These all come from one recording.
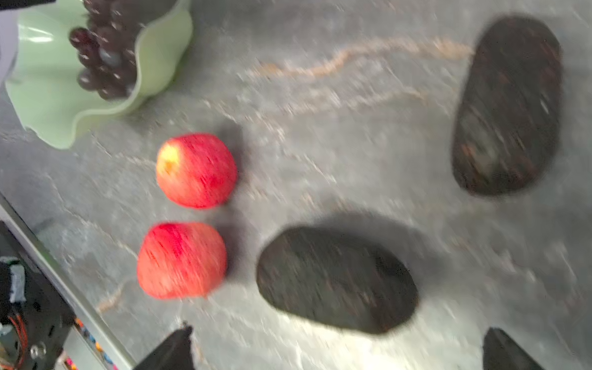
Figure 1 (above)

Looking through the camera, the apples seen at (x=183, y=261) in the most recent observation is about 227 mm away.
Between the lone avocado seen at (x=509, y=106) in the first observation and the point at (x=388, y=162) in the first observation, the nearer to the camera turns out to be the lone avocado seen at (x=509, y=106) in the first observation.
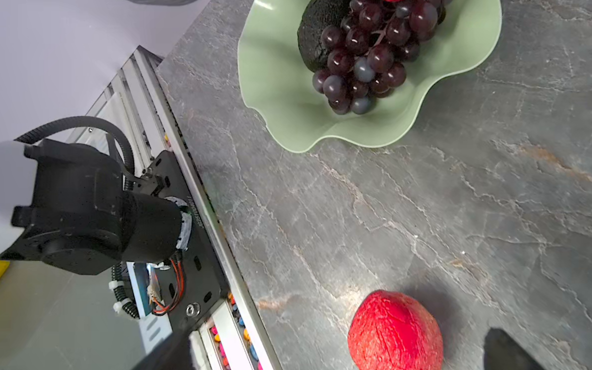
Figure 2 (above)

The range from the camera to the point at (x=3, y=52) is 499 mm.
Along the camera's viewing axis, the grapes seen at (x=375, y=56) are 227 mm out.
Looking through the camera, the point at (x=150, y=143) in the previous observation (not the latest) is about 336 mm away.
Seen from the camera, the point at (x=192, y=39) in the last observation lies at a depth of 484 mm.
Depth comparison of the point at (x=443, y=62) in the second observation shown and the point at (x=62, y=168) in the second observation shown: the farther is the point at (x=62, y=168) in the second observation shown.
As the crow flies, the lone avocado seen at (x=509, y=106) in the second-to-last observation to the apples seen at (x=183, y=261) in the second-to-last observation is 202 mm.
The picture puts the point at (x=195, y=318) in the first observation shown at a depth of 276 mm.
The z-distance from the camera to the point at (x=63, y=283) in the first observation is 368 mm.
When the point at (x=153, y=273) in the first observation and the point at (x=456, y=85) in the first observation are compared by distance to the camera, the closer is the point at (x=456, y=85) in the first observation.
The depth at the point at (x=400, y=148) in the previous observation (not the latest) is 208 mm.
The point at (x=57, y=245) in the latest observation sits 279 mm from the camera.
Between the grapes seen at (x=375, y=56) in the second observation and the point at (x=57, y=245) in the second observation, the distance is 269 mm.
